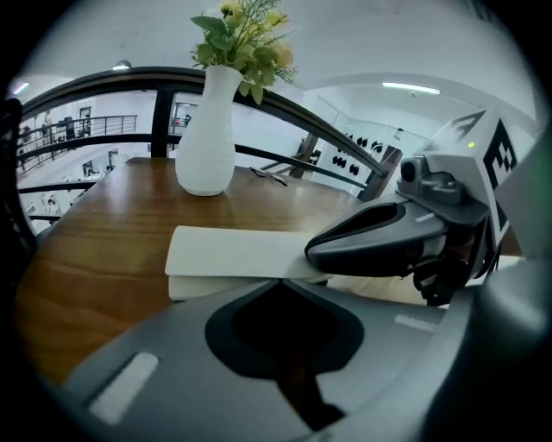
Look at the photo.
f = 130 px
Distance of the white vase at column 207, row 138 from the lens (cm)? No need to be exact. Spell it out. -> Sixteen centimetres.
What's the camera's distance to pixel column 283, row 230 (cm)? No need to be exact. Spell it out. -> Twenty centimetres.
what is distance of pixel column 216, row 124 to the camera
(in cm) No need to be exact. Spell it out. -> Sixteen centimetres.
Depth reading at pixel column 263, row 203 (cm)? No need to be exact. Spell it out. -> Twenty-six centimetres.
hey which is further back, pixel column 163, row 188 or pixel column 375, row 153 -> Pixel column 375, row 153.
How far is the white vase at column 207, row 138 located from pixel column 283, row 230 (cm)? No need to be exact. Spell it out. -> Eighteen centimetres.
